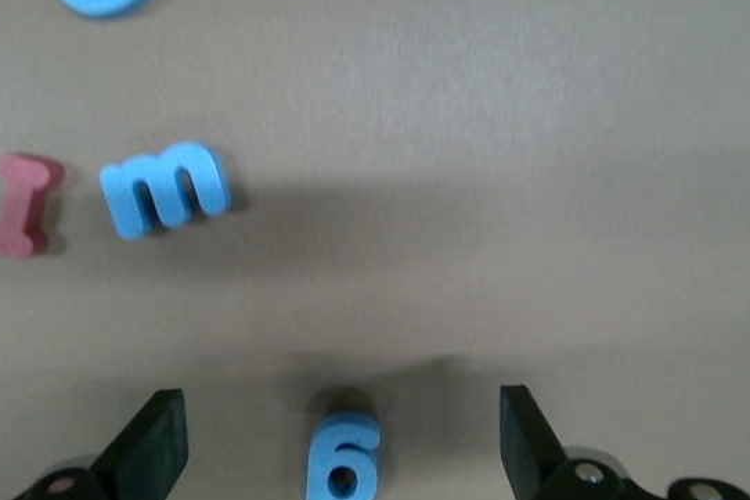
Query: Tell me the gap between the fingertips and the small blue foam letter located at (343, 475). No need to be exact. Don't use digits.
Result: four centimetres
